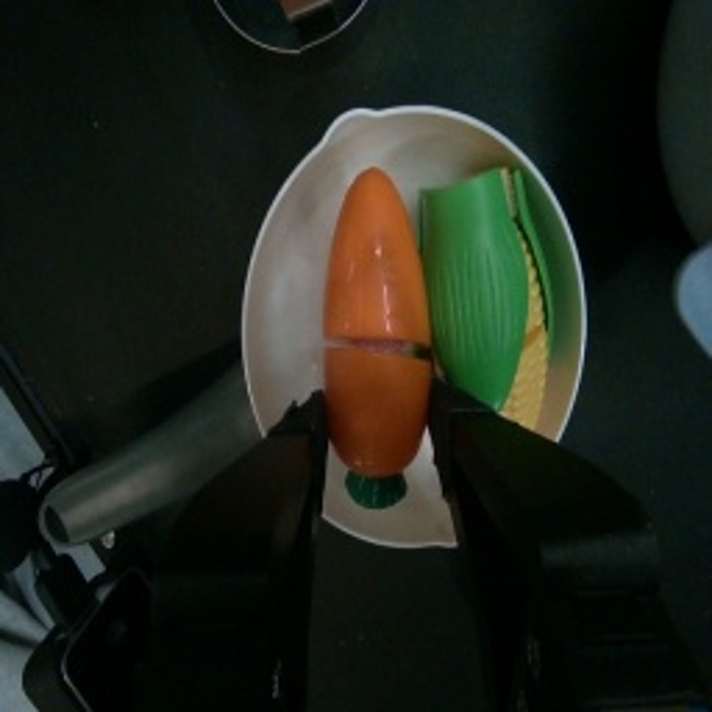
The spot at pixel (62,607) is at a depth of 19 centimeters.
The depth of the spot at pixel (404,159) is 15 centimeters.
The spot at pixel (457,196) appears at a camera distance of 13 centimeters.
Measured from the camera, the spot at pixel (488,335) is 13 centimeters away.
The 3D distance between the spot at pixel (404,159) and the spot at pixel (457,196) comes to 3 centimeters.
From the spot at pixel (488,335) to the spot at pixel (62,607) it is 20 centimeters.
